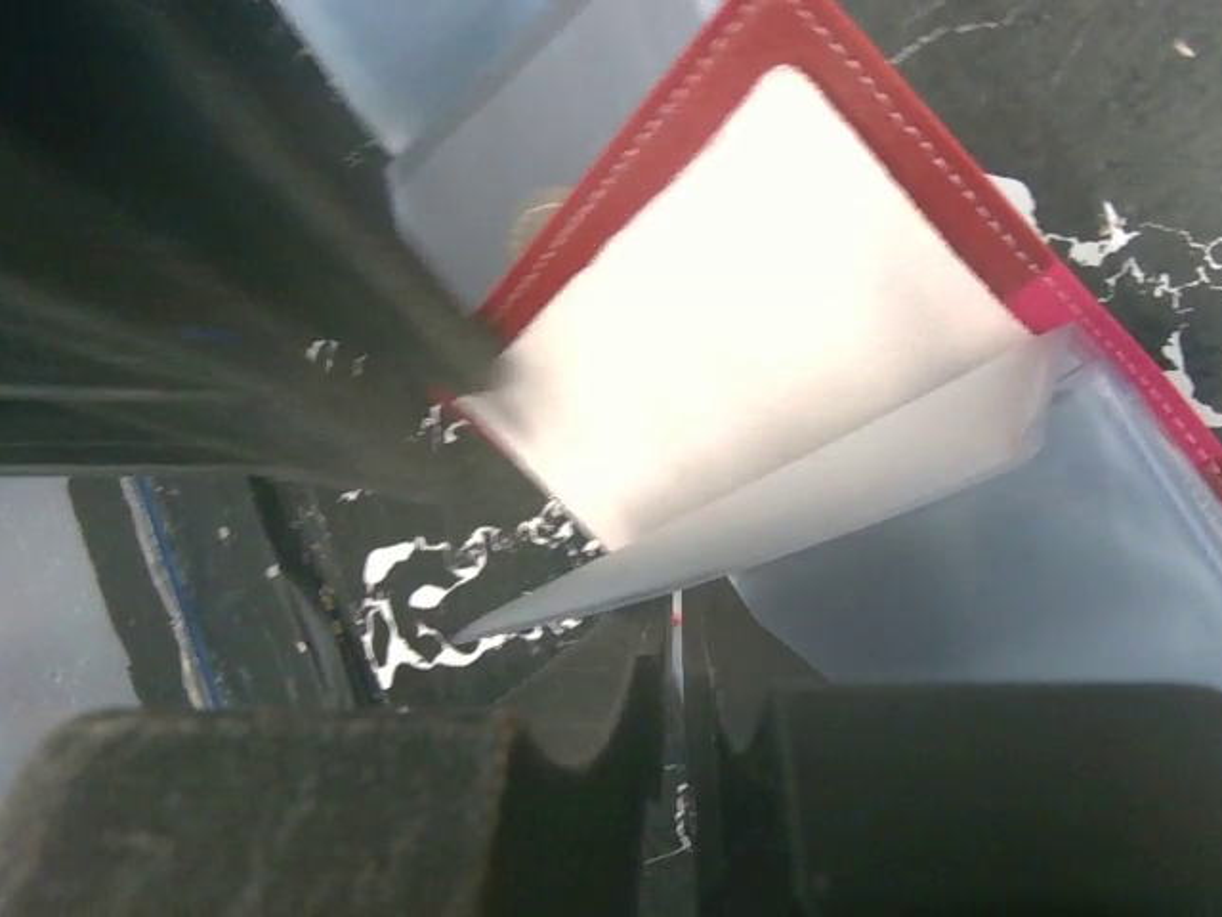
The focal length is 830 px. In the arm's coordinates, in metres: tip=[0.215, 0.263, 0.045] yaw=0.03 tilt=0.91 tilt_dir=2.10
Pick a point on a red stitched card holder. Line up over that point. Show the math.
Red stitched card holder: pixel (829, 400)
Spot straight below the gripper: (753, 543)
Offset right in the picture ≈ 0.024 m
Offset up in the picture ≈ 0.031 m
Picture right, in the arm's axes = (cos(yaw), sin(yaw)) = (cos(0.03), sin(0.03)) = (1.000, 0.030)
Picture up, in the arm's axes = (-sin(yaw), cos(yaw)) = (-0.030, 1.000)
Move = offset right × picture right + offset up × picture up = 0.024 × (1.000, 0.030) + 0.031 × (-0.030, 1.000) = (0.023, 0.032) m
Goal = tip + move = (0.215, 0.263) + (0.023, 0.032) = (0.238, 0.295) m
Length of the move = √(0.023² + 0.032²) = 0.039 m
Lined up before moving (within 0.02 m)? 0.039 ≥ 0.02, so no
